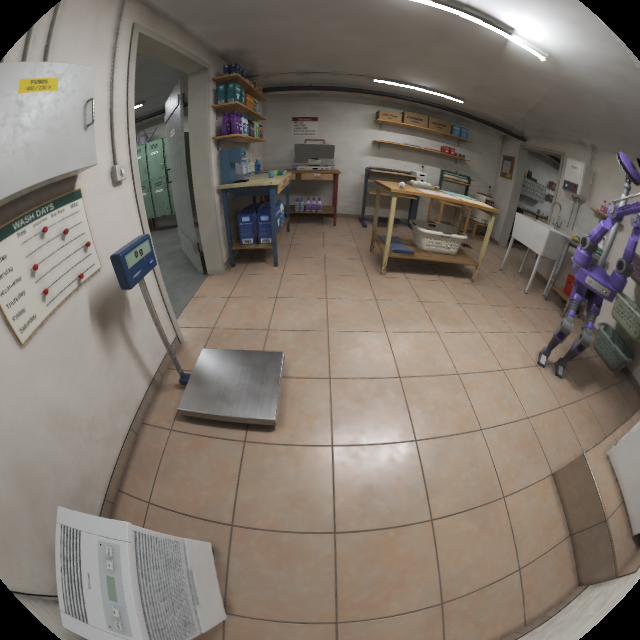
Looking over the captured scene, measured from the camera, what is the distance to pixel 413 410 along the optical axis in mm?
1185

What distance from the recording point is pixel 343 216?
4.094 meters

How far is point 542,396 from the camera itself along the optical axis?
116.6 centimetres

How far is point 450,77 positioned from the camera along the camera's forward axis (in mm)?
1381

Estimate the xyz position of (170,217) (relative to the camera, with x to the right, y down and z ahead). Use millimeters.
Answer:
(-2919, -2001, 3951)

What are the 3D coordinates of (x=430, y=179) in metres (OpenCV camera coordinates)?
(1.951, -2.481, 3.596)

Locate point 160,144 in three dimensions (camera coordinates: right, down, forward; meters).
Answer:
(-2.607, -2.869, 2.738)

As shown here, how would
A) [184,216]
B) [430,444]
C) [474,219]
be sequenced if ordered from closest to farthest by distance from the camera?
[430,444] < [184,216] < [474,219]

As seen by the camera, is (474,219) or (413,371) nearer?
(413,371)

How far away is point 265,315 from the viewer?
70.90 inches

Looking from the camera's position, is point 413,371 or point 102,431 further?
point 413,371

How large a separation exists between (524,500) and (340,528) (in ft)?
3.042

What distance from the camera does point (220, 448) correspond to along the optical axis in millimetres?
986

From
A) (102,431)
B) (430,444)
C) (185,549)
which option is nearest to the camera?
(185,549)

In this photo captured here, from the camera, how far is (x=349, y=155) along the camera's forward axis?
11.242 ft

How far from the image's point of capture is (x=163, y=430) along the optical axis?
3.316 feet

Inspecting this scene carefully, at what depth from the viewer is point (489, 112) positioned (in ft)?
6.545

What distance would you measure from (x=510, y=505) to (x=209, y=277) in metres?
2.860

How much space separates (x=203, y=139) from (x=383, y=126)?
9.916ft

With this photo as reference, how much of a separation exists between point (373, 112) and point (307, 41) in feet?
7.645

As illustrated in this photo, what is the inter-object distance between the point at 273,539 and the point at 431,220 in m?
4.667

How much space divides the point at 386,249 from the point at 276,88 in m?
2.694

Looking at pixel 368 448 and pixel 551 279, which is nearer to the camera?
pixel 368 448
